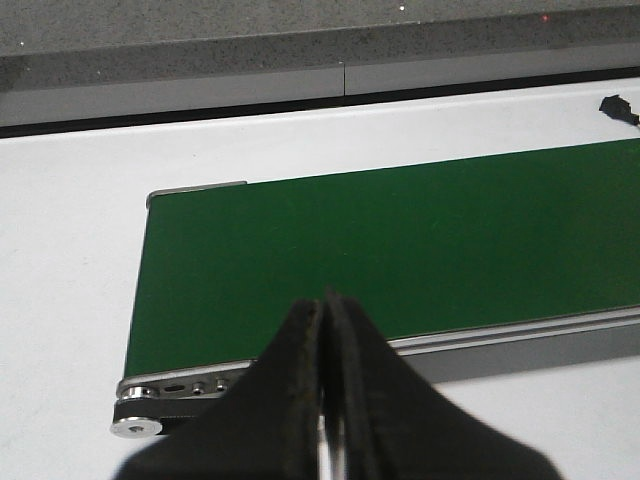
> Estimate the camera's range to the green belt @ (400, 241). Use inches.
13.7 in
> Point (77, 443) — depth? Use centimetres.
33.2 cm
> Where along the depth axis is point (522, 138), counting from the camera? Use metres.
0.521 m
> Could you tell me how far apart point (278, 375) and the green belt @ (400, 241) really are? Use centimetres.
27.6 cm
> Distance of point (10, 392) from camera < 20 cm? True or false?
false
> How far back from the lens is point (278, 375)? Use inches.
3.2 in
